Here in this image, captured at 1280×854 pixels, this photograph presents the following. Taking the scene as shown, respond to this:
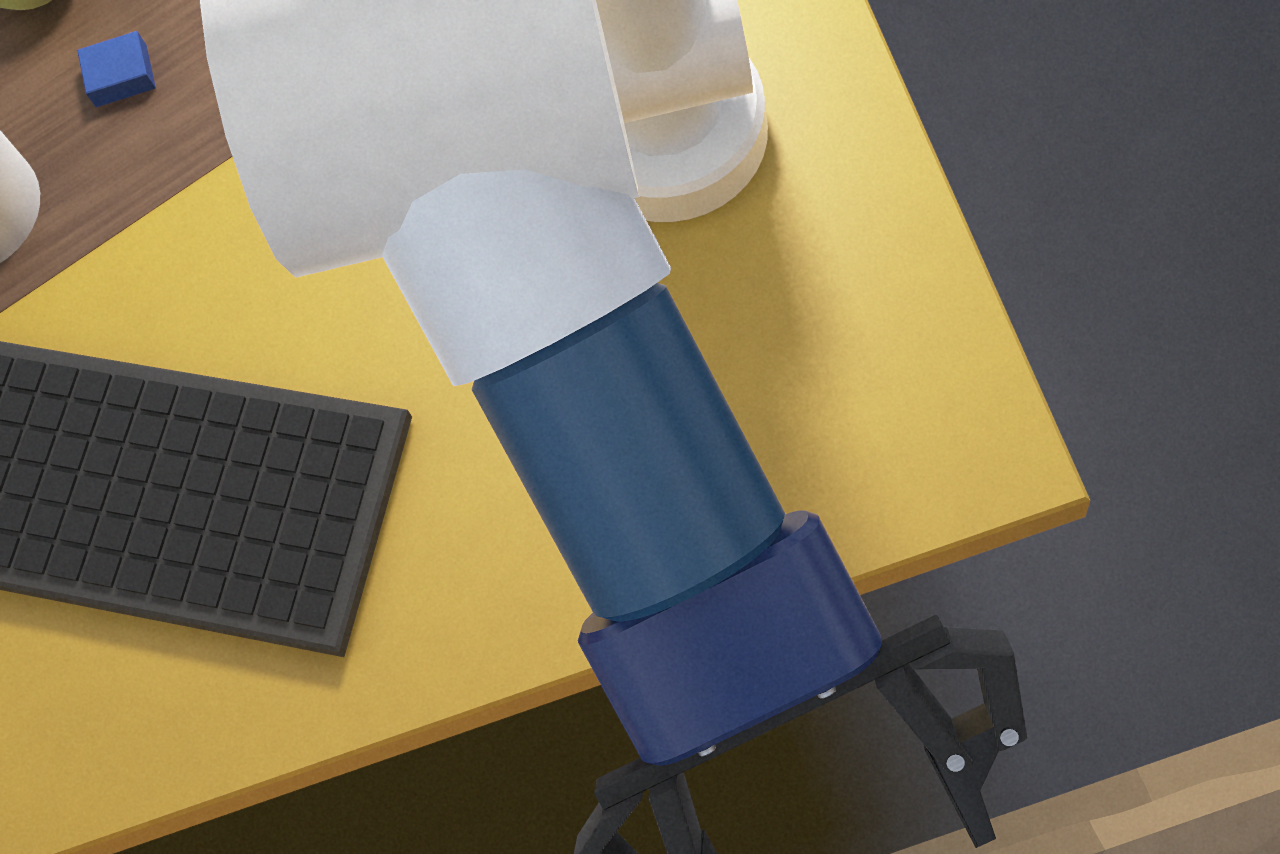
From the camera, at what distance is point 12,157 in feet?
3.357

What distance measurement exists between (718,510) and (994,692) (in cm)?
8.6

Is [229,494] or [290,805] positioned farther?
[290,805]

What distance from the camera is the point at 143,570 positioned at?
3.098ft

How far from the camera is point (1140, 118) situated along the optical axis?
182.6 cm

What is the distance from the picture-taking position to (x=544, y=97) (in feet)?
1.399

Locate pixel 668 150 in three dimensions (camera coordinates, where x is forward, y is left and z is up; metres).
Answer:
(0.971, -0.015, 0.143)

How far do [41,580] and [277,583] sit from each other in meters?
0.124

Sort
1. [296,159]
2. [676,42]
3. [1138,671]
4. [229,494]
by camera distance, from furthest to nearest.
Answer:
[1138,671], [229,494], [676,42], [296,159]

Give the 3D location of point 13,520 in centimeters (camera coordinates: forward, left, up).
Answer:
(96.3, 32.1, -4.8)

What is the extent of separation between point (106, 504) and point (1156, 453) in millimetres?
1044

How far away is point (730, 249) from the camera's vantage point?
990 millimetres

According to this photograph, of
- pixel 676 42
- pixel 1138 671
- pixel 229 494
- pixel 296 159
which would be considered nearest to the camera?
pixel 296 159

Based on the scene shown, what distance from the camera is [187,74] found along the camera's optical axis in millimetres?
1072

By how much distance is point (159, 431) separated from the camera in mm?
972

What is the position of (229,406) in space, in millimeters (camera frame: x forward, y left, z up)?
(972, 212, 11)

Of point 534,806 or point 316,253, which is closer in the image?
point 316,253

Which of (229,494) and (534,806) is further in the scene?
(534,806)

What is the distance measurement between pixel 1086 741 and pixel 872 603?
21.9cm

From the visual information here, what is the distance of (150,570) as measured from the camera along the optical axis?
944mm

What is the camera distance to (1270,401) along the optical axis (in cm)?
170.5

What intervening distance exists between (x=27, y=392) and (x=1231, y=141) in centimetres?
123.1

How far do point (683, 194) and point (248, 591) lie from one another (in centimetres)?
29.8
